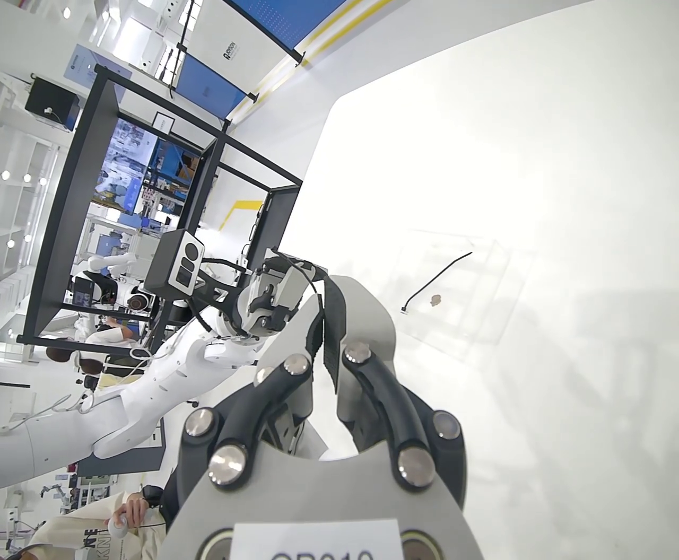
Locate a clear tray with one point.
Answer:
(478, 318)

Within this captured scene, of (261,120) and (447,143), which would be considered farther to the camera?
(261,120)

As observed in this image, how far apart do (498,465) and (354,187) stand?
418mm

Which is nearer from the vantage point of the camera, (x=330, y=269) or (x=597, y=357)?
(x=597, y=357)

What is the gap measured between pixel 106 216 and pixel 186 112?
13.157ft

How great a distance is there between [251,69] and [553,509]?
13.731 ft

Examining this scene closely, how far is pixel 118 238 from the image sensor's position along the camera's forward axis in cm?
368.4

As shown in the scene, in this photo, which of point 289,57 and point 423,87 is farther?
point 289,57

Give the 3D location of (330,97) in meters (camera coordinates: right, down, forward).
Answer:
(-0.001, -1.565, 1.957)

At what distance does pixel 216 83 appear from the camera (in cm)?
329.9

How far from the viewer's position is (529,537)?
6.96 inches

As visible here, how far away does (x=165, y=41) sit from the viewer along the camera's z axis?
3212 mm

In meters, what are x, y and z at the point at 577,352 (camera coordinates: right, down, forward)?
(0.194, 0.048, 0.186)

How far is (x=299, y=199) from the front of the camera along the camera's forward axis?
0.584 meters

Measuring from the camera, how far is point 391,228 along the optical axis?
0.361 metres

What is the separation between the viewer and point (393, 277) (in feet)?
1.113

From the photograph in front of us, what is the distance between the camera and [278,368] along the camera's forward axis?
0.279 ft

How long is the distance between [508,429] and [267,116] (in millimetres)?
3788
